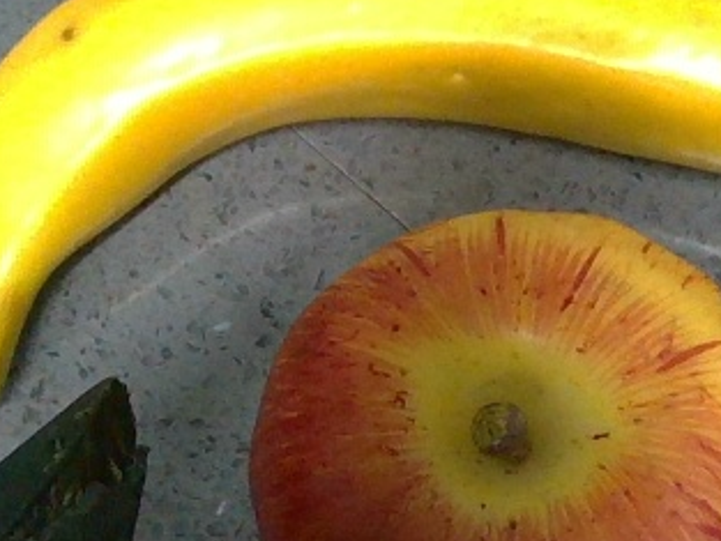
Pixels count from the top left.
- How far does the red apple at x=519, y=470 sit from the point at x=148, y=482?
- 9.0 centimeters
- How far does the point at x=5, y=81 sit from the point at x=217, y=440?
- 7.9 centimeters
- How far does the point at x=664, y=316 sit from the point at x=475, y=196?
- 8.6 centimeters
